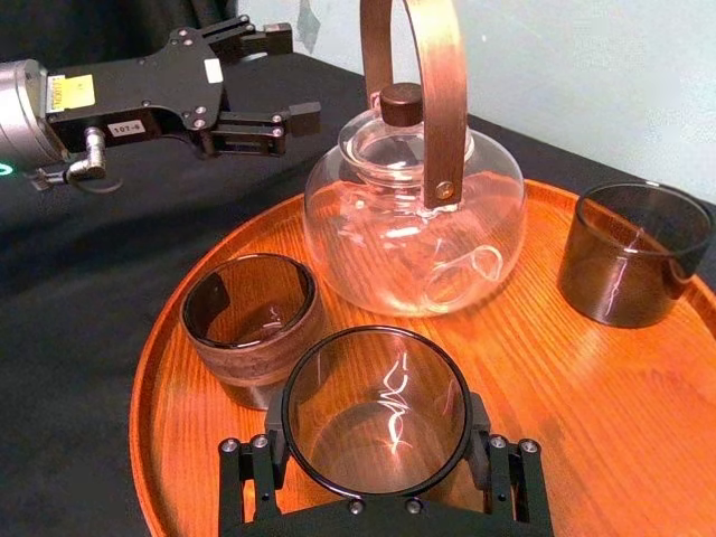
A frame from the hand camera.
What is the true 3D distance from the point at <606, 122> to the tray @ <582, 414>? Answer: Approximately 27.1 cm
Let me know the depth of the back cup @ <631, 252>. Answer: Approximately 21.6 cm
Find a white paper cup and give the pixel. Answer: I can't see the white paper cup here.
